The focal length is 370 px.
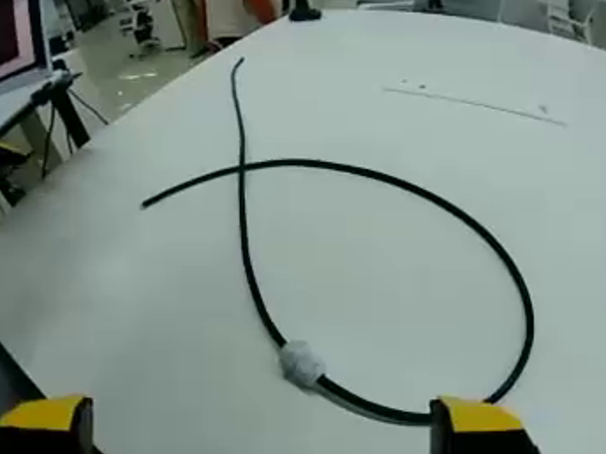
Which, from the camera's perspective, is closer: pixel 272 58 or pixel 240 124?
pixel 240 124

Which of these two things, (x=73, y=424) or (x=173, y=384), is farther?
(x=173, y=384)

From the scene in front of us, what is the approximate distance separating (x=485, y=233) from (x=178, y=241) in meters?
0.287

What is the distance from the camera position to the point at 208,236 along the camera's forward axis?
0.349m

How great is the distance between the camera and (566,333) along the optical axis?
0.727ft

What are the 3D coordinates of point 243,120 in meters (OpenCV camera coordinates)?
(-0.083, -0.155, 0.517)

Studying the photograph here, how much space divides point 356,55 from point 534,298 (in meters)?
0.576

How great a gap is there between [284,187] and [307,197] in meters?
0.033

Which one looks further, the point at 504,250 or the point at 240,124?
the point at 240,124

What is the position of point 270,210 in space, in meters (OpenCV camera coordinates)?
(-0.032, -0.017, 0.364)

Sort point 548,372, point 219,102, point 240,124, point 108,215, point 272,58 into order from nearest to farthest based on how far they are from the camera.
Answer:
point 548,372 → point 108,215 → point 240,124 → point 219,102 → point 272,58

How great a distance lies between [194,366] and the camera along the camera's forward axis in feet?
0.816

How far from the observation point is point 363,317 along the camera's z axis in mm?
264

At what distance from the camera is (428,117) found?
1.516 ft

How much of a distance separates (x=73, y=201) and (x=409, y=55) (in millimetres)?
635

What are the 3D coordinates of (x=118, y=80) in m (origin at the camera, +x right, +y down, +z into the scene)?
(-1.893, -1.575, 3.335)

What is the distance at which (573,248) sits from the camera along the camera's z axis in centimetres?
27.4

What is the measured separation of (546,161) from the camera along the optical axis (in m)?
0.368

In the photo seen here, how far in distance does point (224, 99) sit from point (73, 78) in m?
0.257

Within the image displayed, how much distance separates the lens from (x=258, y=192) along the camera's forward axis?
15.31 inches

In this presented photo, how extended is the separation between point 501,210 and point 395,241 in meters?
0.116

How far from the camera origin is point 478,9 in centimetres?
111.3

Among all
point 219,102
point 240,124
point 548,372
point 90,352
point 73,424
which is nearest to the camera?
point 73,424
